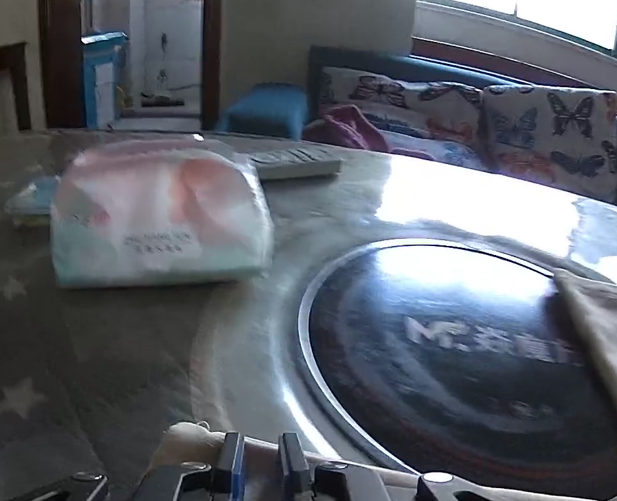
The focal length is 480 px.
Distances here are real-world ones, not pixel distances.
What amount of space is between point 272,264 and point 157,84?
4.133m

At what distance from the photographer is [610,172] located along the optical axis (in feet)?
5.533

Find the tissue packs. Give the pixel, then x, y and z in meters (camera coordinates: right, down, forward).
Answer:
(159, 218), at (-0.078, -0.018, 0.245)

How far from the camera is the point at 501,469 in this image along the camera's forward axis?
175 mm

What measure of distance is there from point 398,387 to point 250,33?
1.900 m

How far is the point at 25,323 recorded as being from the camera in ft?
0.718

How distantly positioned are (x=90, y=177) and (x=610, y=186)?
200.9cm

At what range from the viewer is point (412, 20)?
5.903 feet

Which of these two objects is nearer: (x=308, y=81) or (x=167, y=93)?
(x=308, y=81)

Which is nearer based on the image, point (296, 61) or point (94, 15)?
point (296, 61)

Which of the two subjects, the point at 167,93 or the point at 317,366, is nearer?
the point at 317,366

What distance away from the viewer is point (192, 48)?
377.7 centimetres

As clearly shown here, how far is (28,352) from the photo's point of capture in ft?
0.654

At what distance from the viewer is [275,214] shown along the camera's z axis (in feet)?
1.197

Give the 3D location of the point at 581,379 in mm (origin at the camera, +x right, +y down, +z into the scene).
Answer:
(158, 66, 234)

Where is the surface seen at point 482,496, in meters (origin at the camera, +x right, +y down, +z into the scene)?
(0.036, 0.048, 0.083)

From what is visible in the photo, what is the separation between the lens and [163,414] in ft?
0.589

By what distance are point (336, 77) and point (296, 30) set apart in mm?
308
